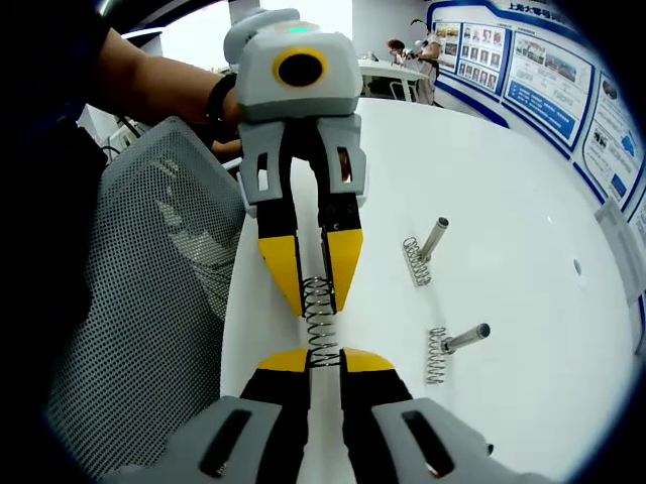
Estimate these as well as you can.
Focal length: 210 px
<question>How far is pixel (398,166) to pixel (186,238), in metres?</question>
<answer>~0.318 metres</answer>
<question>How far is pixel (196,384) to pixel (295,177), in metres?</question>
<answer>~0.293 metres</answer>
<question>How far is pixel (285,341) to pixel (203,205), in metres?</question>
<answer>~0.179 metres</answer>
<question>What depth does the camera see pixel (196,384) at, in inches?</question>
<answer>~5.8 inches</answer>
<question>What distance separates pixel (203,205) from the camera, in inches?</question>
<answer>~8.6 inches</answer>
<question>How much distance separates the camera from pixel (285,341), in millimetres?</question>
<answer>~171 millimetres</answer>
